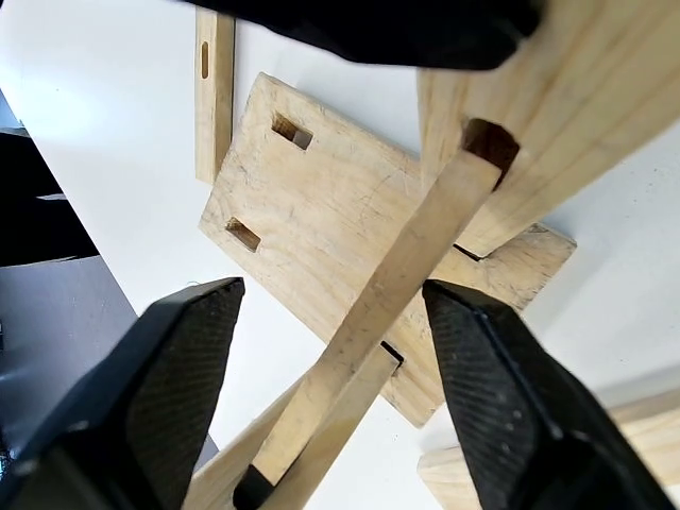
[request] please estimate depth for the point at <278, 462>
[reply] ~90 mm
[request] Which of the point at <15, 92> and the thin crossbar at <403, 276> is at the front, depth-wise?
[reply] the thin crossbar at <403, 276>
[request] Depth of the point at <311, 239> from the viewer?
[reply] ~191 mm
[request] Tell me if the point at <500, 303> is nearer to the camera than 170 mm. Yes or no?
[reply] yes
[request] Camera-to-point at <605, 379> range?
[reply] ~179 mm
